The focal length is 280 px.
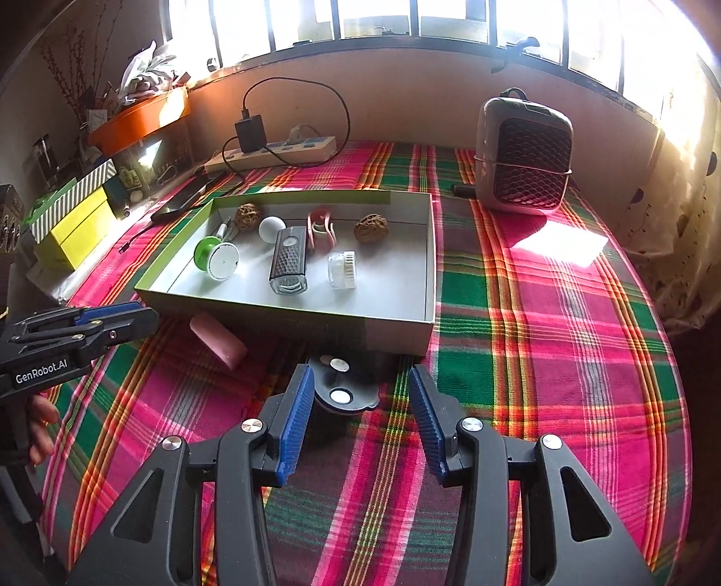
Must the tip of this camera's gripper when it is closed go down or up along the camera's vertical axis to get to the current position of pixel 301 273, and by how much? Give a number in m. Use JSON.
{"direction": "up", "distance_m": 0.057}

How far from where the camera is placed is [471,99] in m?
0.36

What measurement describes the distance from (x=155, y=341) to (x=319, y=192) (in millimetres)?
205

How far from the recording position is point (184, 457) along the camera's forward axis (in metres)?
0.06

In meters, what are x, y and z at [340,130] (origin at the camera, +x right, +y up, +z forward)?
(-0.036, 0.340, 0.471)

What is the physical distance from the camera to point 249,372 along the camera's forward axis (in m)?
0.17

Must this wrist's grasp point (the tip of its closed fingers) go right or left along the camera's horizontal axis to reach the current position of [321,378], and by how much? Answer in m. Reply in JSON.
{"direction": "left", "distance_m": 0.020}

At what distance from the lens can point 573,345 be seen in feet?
0.52

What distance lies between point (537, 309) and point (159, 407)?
0.965 feet

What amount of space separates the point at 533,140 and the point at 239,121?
464 mm

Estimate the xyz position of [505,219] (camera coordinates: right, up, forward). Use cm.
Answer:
(16.4, 9.2, 27.0)

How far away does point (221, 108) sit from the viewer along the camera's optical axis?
459 mm

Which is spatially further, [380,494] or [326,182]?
[326,182]

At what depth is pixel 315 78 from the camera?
0.40m

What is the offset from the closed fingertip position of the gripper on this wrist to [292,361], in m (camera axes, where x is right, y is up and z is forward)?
(-0.044, -0.002, 0.044)

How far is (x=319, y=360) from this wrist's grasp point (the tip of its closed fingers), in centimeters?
3.2

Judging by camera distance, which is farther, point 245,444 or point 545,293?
point 545,293

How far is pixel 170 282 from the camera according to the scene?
227 millimetres

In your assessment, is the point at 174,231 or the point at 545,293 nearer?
the point at 545,293

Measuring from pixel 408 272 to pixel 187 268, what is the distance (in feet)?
0.71

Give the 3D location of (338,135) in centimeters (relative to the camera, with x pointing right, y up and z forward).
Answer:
(-4.0, 33.2, 48.1)

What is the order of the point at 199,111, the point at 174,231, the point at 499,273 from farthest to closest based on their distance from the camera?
the point at 199,111, the point at 174,231, the point at 499,273

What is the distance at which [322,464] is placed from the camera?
130 mm

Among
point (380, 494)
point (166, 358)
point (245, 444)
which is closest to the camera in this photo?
point (245, 444)

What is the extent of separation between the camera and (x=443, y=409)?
0.09m

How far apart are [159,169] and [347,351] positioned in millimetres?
616

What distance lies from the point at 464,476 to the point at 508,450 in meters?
0.02
